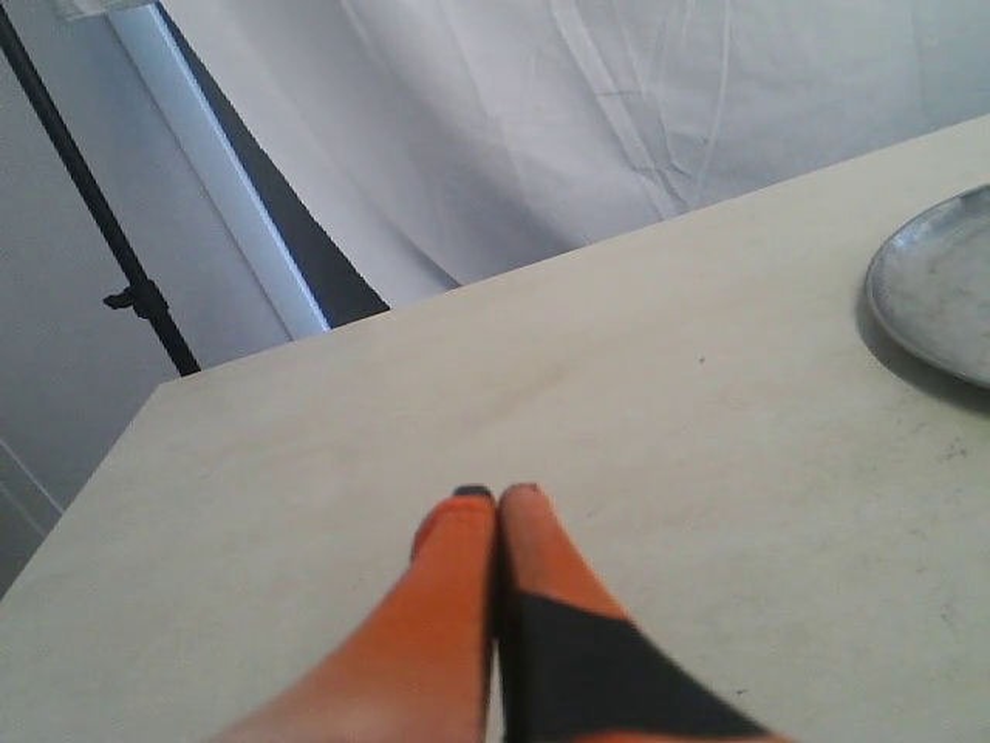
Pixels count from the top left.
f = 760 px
Is the plate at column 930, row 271 left or right of the robot hand?
right
